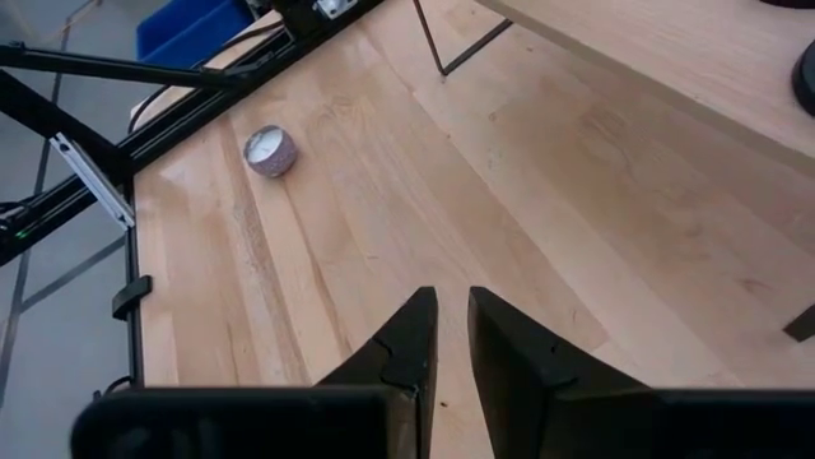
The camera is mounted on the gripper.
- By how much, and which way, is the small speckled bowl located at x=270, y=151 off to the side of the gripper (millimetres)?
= 178 left
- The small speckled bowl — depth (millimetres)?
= 491
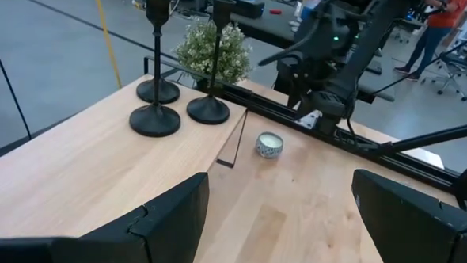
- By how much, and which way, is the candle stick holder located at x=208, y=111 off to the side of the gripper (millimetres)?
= 83 left
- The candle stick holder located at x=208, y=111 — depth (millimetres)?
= 395
